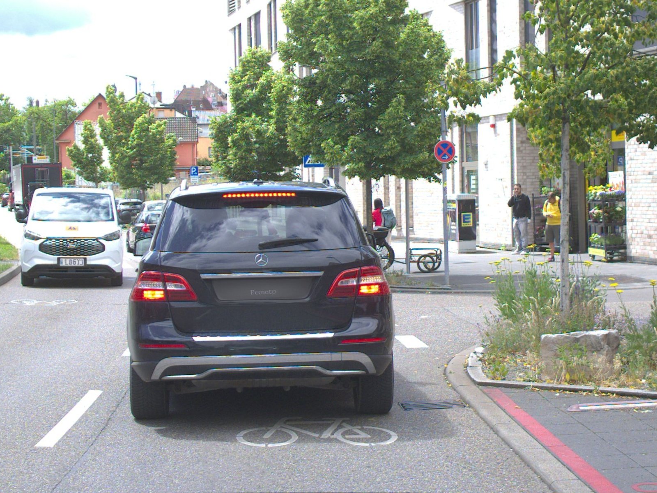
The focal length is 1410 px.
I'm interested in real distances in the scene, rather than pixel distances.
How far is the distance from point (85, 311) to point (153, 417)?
37.6ft

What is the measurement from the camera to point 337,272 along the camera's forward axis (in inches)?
366

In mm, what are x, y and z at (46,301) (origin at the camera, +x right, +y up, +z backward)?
(-4621, -902, -23029)

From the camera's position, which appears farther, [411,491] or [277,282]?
[277,282]

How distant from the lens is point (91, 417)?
421 inches

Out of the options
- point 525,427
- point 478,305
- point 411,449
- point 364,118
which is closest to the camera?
point 411,449

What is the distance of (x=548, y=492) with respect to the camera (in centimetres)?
767

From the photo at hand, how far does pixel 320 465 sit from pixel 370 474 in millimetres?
388

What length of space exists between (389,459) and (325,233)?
1805 mm

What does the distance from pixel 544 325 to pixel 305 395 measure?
179 inches

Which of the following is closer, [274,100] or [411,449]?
[411,449]

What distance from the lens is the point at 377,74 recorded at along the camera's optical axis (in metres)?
26.8

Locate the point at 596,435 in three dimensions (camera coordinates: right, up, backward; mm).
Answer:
(1767, -1237, -9313)

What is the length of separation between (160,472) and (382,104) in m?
19.2

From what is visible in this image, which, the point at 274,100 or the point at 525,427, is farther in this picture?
the point at 274,100

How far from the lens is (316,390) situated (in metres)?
9.59

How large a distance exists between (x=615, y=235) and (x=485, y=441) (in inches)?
891

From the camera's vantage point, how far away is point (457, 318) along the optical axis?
19642 millimetres

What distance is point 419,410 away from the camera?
1084 centimetres

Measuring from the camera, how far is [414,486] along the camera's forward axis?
793 cm

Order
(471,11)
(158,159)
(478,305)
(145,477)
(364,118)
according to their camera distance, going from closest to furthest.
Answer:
(145,477)
(478,305)
(364,118)
(471,11)
(158,159)

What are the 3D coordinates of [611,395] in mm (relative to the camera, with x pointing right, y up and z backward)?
(2133, -1115, -10633)

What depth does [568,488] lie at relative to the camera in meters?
7.61
